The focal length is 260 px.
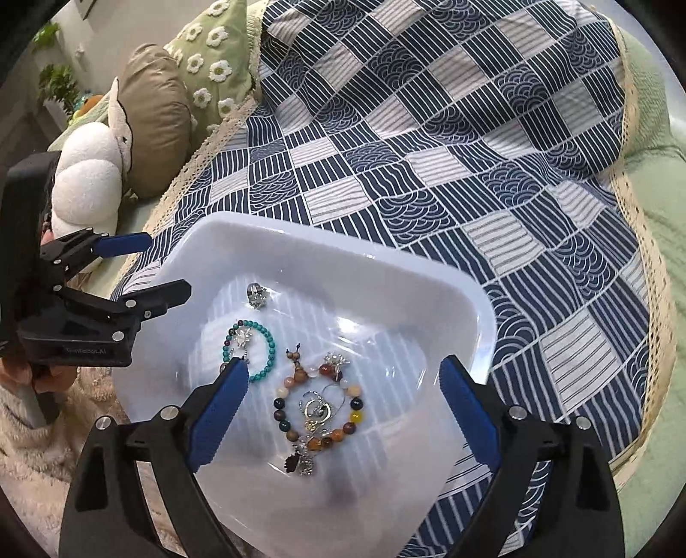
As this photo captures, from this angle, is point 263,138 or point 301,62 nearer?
point 301,62

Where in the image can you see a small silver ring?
(257, 295)

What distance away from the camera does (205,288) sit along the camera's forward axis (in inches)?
10.00

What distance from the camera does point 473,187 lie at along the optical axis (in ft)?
0.92

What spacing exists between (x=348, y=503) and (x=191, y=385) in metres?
0.18

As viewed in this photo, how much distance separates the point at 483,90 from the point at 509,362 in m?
0.37

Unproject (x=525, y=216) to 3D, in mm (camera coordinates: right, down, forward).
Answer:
(211, -80, 243)

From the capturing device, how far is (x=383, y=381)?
0.19 m

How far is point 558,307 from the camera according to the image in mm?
176

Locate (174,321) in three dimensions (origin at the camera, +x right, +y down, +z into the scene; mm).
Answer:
(-172, 37, 232)

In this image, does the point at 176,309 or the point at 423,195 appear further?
the point at 423,195

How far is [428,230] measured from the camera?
0.26 m

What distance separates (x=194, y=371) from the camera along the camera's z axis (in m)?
0.23

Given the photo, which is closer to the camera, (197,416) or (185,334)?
(197,416)

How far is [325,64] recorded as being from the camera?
1.129ft

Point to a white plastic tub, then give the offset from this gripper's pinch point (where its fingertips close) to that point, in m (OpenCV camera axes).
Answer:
(428,283), offset (0.052, -0.038, 0.026)

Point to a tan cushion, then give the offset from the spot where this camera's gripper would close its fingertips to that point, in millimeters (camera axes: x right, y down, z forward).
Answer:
(154,115), offset (-318, -325, 165)

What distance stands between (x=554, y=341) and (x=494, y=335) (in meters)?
0.10

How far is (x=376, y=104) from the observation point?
37.0 centimetres

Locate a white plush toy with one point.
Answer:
[86, 180]

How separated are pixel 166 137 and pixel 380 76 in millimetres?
378
